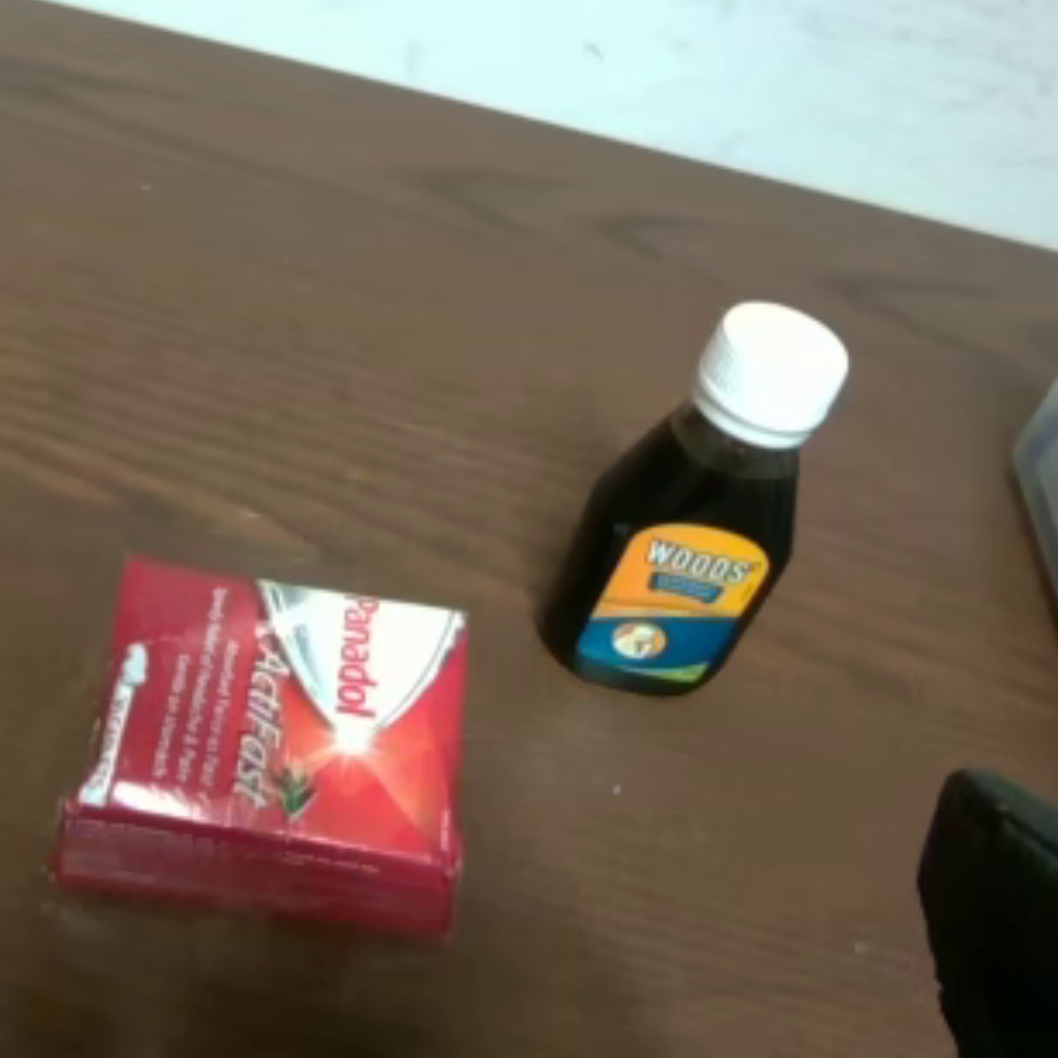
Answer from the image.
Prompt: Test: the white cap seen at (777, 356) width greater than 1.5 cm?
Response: Yes

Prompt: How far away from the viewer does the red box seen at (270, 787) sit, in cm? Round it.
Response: Roughly 23 cm from the viewpoint.

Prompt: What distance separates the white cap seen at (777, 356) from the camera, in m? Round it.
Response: The white cap seen at (777, 356) sits about 0.25 m away.

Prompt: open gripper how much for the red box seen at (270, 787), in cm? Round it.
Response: Maybe 8 cm.

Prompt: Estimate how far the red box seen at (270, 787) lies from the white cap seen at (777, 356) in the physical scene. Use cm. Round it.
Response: I get 15 cm.

